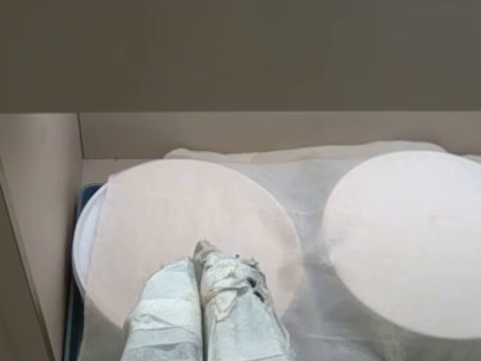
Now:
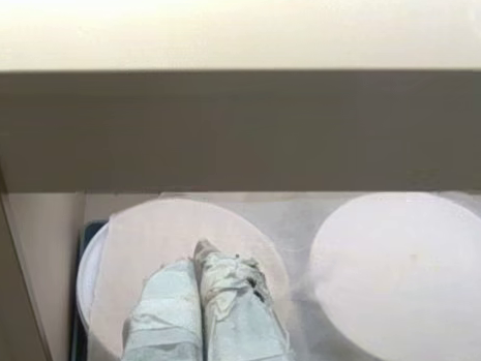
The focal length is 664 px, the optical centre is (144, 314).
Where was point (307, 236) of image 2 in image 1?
[320, 198]
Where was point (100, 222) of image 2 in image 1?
[98, 185]
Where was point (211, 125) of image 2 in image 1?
[223, 16]
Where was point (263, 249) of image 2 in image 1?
[272, 213]
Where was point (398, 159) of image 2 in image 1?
[439, 65]
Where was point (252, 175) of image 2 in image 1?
[269, 87]
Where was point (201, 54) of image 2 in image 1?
out of view
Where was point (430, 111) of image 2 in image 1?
out of view
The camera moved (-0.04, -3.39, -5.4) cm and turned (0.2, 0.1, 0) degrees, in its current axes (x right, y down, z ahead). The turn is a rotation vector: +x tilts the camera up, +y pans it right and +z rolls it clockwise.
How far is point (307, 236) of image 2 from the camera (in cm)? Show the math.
Match in image 1: (320, 198)
Lens distortion: small
With the camera's turn undone = (320, 198) rotated by (-0.2, -0.1, 0) degrees = (319, 200)
Parallax in y = 200 - 236 = -36 px
Pixels from centre = 200 - 314 = -114 px
Depth = (focal length * move down - pixels from centre * move ahead) / parallax = (664 * (-3.39) - (-114) * (-5.4)) / (-36) = (-2250.96 - 615.6) / (-36) = -2866.56 / (-36) = 79.6 cm
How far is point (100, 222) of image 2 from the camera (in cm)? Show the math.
Match in image 1: (98, 185)
Lens distortion: small
With the camera's turn undone = (98, 185) rotated by (-0.2, -0.1, 0) degrees = (97, 187)
Parallax in y = 187 - 222 = -35 px
Pixels from centre = 187 - 314 = -127 px
Depth = (focal length * move down - pixels from centre * move ahead) / parallax = (664 * (-3.39) - (-127) * (-5.4)) / (-35) = (-2250.96 - 685.8) / (-35) = -2936.76 / (-35) = 83.9 cm
